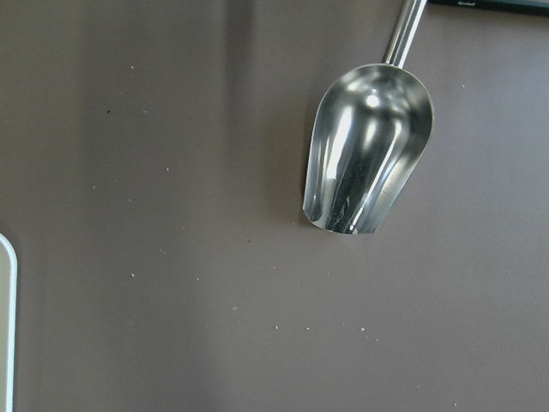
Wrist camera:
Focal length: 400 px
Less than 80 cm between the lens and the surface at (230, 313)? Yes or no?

yes

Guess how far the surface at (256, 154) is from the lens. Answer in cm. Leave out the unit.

35.5

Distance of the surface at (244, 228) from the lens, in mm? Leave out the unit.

358

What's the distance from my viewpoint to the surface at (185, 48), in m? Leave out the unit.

0.346

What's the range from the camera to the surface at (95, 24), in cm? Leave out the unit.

33.9

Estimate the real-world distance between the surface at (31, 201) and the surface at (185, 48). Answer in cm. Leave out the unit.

18.8

